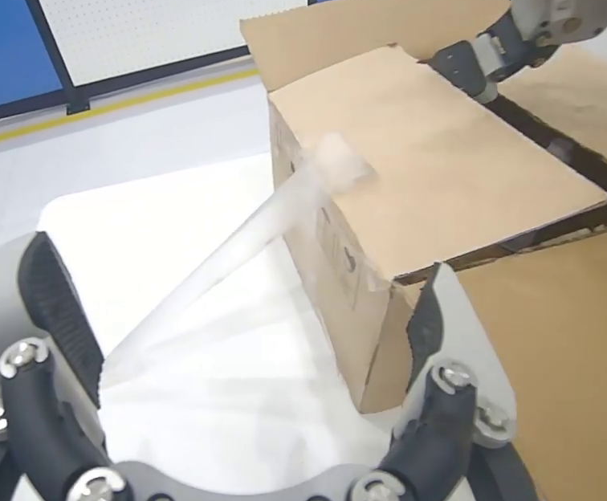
**Point (x=436, y=313) and point (x=168, y=373): how much farther off is the second one?
(A) 38.2 centimeters (B) 21.5 centimeters**
(B) 21.5 centimeters

**Point (x=342, y=70) and point (x=111, y=14): how much farther off is the second one?
(A) 204.4 centimeters (B) 145.4 centimeters (C) 287.3 centimeters**
(B) 145.4 centimeters

**Point (x=489, y=122) and point (x=241, y=58): how much farther off is the second one?
(A) 197.9 centimeters (B) 372.6 centimeters**
(A) 197.9 centimeters

